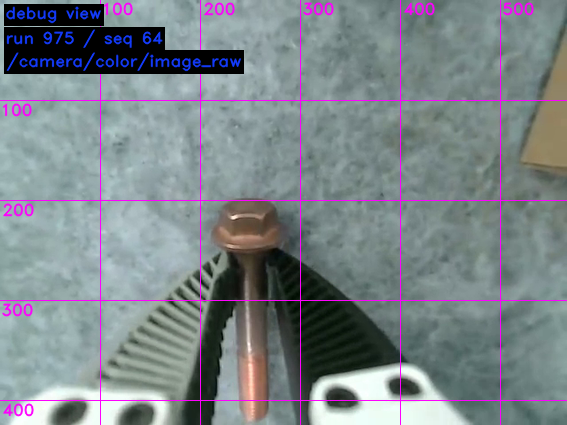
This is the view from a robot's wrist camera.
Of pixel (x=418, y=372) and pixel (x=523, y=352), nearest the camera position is pixel (x=418, y=372).
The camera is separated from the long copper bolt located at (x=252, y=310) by 12 cm.
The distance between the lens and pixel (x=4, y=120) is 12 cm.
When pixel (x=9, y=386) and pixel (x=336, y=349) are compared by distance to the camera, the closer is pixel (x=336, y=349).
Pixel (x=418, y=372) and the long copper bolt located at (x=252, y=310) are 6 cm apart.
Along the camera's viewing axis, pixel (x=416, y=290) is 14 cm out.
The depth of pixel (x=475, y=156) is 13 cm.
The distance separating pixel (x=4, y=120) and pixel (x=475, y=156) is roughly 15 cm.
